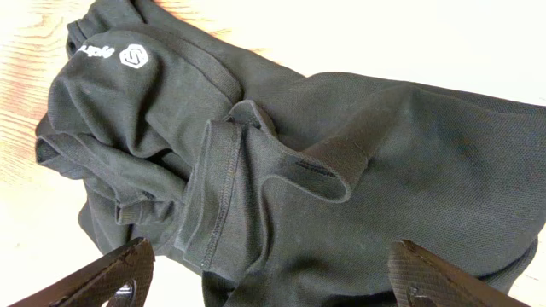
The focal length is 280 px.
Can you tell if the spot at pixel (x=477, y=27) is closer to the camera than the spot at pixel (x=113, y=246)?
(1) No (2) Yes
Answer: (2) Yes
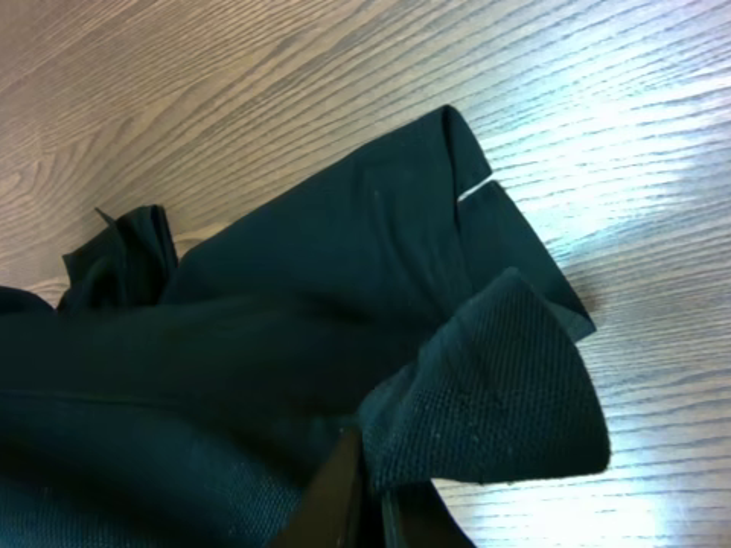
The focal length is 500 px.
Can you tell if the spot at pixel (x=160, y=66) is closer to the camera than the spot at pixel (x=418, y=159)?
(1) Yes (2) No
Answer: (2) No
